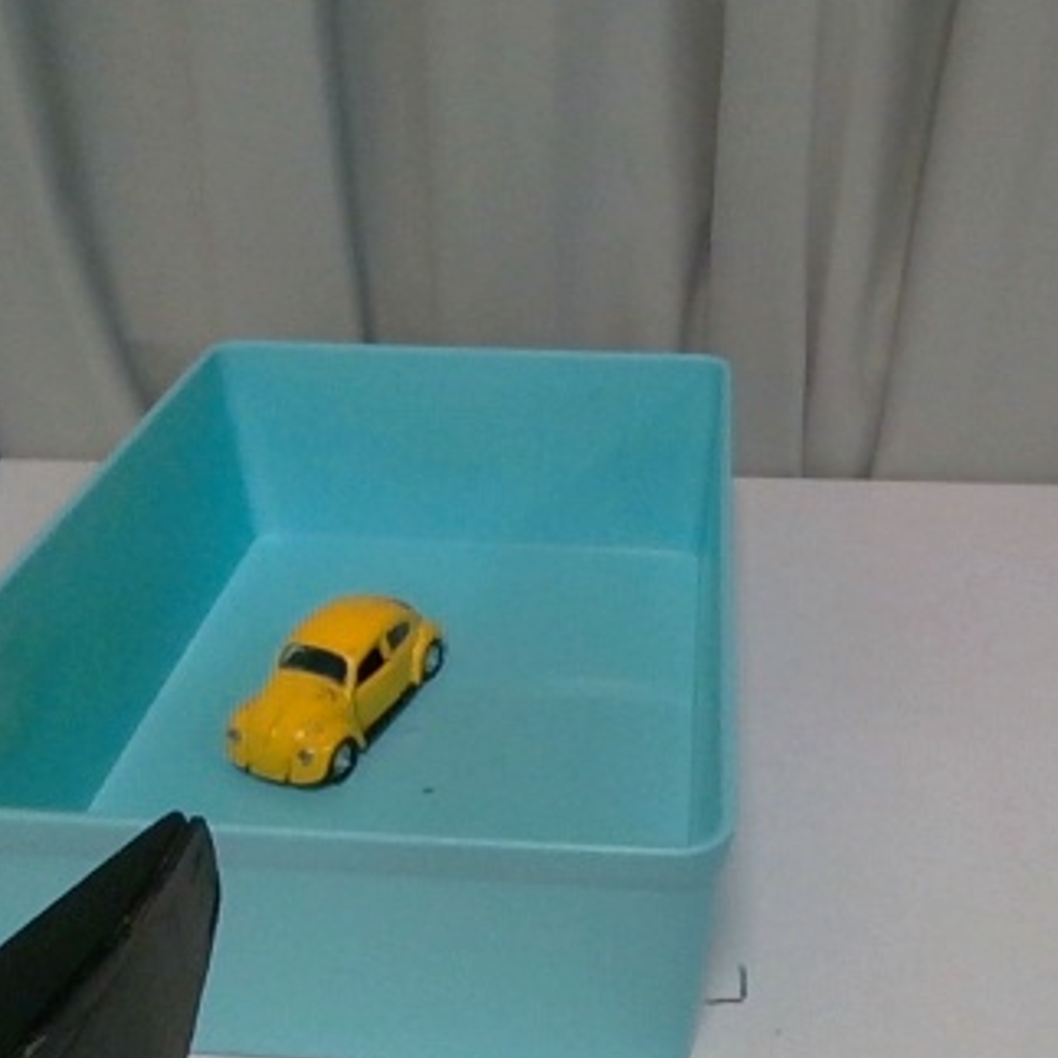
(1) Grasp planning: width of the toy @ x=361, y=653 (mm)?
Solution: 46
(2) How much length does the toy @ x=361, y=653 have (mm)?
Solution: 84
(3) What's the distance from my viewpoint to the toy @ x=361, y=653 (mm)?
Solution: 477
